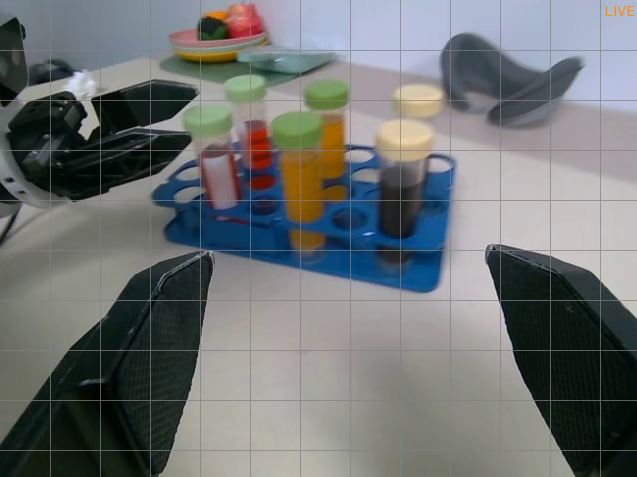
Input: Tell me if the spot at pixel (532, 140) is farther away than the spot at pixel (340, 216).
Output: yes
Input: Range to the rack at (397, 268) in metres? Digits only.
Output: 0.293
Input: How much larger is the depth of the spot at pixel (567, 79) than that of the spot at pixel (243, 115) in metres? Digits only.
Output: 0.151
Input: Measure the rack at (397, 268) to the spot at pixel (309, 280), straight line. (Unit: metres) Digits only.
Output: 0.068
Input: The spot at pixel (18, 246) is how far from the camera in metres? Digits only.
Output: 0.358
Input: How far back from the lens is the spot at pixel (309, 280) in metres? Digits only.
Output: 0.308
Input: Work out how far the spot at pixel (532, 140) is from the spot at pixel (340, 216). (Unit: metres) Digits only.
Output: 0.305
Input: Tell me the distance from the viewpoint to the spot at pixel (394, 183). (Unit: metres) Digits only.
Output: 0.253
